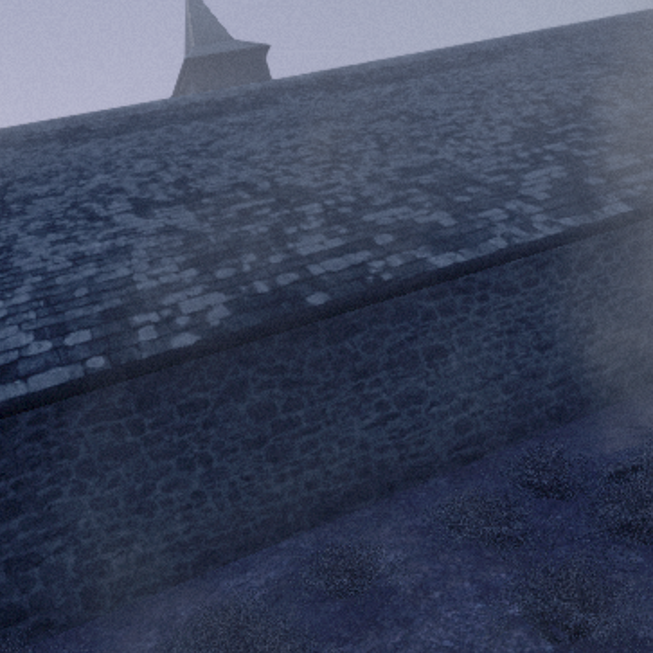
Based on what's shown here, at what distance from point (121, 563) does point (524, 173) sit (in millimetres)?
9753

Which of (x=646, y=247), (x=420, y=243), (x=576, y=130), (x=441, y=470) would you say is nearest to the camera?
(x=441, y=470)

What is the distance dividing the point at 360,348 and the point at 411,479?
203 centimetres

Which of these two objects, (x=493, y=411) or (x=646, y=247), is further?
(x=646, y=247)

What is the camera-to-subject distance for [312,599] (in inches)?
242

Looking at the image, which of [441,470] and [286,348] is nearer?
[286,348]

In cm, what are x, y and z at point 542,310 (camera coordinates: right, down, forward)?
(334, -28, 990)

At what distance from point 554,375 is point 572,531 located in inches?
154

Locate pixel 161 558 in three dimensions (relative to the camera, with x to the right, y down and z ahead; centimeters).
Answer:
(-214, 297, 720)

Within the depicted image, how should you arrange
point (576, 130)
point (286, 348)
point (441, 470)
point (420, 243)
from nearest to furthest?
1. point (286, 348)
2. point (441, 470)
3. point (420, 243)
4. point (576, 130)

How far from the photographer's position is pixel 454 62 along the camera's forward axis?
56.9 ft

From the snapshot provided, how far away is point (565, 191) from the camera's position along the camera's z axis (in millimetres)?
11063

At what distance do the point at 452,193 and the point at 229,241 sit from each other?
431 cm

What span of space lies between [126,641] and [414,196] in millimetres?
8343

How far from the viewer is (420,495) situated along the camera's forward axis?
8.35 metres

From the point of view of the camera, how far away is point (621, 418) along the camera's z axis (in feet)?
31.2

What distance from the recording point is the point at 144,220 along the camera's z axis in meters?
9.73

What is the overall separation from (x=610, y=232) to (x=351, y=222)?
14.3ft

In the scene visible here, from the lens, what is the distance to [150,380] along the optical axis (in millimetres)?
7320

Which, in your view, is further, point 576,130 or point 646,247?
point 576,130

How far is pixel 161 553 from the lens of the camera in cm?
720

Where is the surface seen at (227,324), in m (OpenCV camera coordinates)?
(-1.38, -0.03, 7.75)

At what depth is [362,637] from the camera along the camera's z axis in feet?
17.3
